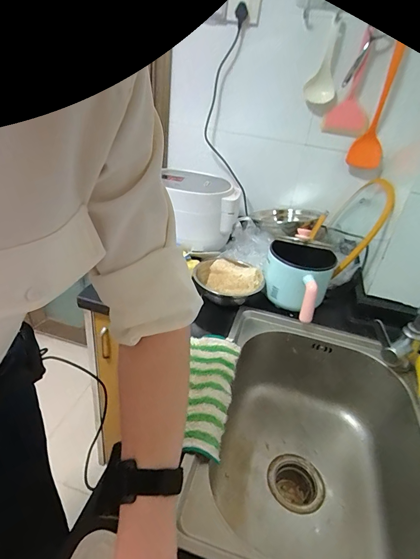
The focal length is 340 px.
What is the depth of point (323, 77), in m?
0.863
